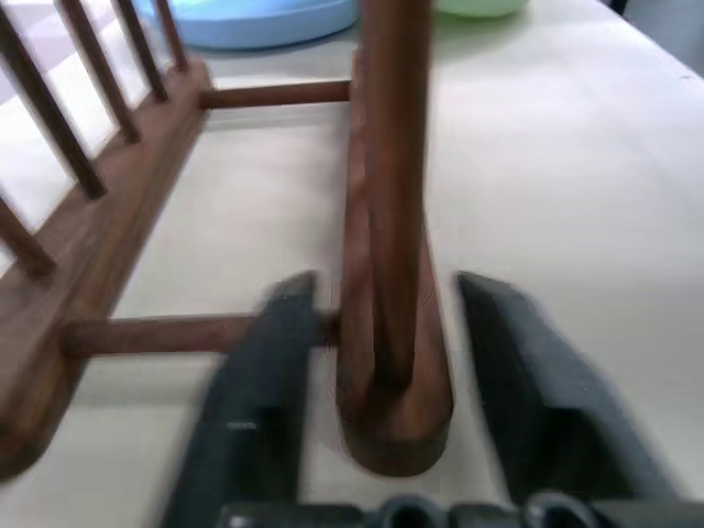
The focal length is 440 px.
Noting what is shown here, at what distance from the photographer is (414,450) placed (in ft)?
0.305

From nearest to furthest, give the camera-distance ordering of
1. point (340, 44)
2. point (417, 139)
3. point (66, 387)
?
point (417, 139) → point (66, 387) → point (340, 44)

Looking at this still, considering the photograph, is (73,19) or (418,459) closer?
(418,459)

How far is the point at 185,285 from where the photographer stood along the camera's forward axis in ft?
0.464

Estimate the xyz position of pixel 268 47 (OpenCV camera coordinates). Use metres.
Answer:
(-0.056, -0.150, 0.297)

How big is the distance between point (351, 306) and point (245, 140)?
0.442 ft

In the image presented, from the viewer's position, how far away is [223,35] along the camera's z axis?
27.9cm

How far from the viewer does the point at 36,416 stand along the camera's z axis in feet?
0.358

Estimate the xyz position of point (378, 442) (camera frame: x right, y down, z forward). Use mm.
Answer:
(6, 37, 92)

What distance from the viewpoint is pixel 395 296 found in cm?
7.9

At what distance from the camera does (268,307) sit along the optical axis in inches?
3.76

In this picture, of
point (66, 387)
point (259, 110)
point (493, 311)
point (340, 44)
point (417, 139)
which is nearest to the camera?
point (417, 139)

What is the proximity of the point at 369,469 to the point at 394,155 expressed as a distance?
70 mm

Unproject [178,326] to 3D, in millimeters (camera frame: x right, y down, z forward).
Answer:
(-46, 16, 117)

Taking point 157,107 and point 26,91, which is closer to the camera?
point 26,91

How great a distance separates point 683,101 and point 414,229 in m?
0.232

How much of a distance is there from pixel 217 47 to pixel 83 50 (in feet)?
0.481

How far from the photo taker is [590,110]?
223 mm

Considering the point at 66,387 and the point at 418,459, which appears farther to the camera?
the point at 66,387

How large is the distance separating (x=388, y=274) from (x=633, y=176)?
0.511 feet

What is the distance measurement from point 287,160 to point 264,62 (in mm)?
130

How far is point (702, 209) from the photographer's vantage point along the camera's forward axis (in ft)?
0.527

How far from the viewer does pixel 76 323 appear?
0.125m
